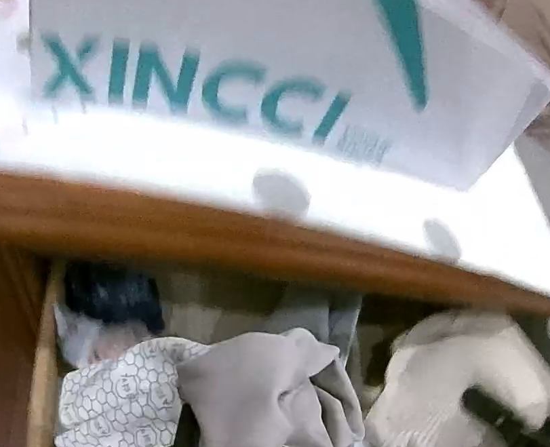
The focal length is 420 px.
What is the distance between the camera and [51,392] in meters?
0.26

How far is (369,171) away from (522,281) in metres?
0.13

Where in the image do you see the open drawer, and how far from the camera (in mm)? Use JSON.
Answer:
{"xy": [39, 399], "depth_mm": 238}

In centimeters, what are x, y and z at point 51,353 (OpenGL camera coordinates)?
(-16.5, -9.1, -26.6)

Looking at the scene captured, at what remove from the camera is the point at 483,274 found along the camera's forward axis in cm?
24.6

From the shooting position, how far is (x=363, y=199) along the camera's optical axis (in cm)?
23.3

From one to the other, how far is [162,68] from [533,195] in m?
0.34

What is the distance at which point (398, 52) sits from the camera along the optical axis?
0.19 metres

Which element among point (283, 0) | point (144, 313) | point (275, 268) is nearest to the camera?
point (283, 0)

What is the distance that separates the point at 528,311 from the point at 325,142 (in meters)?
0.20

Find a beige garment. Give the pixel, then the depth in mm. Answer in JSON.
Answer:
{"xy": [260, 399], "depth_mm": 101}

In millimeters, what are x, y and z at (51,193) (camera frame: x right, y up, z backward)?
(-98, 17, -167)

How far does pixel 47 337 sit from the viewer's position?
10.53 inches

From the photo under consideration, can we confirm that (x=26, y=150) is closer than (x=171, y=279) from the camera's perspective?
Yes

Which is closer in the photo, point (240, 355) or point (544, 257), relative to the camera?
point (240, 355)

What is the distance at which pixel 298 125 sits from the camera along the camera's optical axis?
0.23 meters

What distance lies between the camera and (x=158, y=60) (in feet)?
0.63

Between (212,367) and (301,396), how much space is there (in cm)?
2.7

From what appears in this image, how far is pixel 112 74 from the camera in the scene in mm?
195
